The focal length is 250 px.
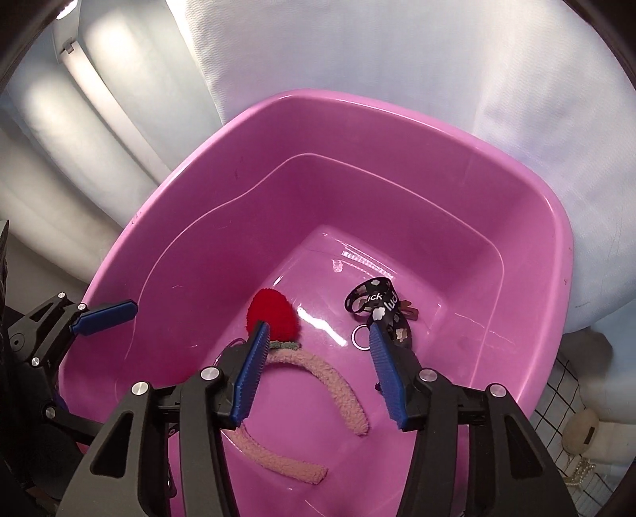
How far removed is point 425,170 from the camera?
15.0cm

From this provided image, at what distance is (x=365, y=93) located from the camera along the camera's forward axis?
0.540 feet

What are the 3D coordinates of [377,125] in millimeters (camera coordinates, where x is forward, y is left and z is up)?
(145, -40, 102)

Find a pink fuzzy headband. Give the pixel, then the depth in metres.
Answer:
(338, 382), 0.221 metres

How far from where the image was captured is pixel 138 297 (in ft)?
0.533

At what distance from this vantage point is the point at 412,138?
13.6cm

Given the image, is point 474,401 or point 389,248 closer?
point 474,401

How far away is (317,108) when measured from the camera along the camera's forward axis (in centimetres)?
16.1

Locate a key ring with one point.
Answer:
(382, 310)

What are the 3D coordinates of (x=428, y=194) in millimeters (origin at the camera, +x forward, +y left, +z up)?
(164, -82, 58)

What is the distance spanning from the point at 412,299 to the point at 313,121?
0.209 metres

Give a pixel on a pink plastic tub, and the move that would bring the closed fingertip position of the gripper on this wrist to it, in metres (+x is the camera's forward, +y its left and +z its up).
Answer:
(398, 119), offset (0.002, -0.050, 0.135)

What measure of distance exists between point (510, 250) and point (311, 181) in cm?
19.4

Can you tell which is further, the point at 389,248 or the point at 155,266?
the point at 389,248

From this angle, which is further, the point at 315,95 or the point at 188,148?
the point at 188,148

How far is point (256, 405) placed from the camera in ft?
0.795

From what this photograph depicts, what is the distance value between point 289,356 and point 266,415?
8.2 cm

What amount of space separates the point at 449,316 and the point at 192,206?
0.262 metres

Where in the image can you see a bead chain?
(582, 472)

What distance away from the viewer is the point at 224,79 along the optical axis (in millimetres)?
134

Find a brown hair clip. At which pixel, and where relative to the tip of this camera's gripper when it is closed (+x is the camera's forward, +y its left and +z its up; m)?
(410, 308), offset (0.127, -0.099, -0.005)

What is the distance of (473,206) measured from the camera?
140mm
